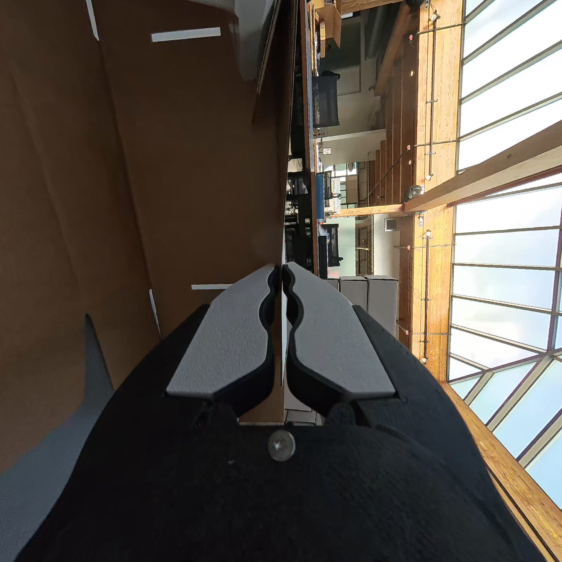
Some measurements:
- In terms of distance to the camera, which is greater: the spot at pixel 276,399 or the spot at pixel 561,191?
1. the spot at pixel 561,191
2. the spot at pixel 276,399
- 1. the spot at pixel 561,191
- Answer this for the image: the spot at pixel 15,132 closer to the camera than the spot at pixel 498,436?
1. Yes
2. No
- 1. Yes
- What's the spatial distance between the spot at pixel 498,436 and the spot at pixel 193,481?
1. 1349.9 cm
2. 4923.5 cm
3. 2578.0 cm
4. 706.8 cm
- 4. 706.8 cm
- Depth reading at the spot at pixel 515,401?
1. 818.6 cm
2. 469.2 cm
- 2. 469.2 cm
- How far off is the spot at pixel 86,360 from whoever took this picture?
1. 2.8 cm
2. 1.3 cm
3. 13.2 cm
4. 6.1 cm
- 3. 13.2 cm
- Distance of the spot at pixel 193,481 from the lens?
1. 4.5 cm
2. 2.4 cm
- 1. 4.5 cm
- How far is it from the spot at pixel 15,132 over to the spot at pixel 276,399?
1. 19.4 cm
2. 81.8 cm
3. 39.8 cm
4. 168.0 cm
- 1. 19.4 cm
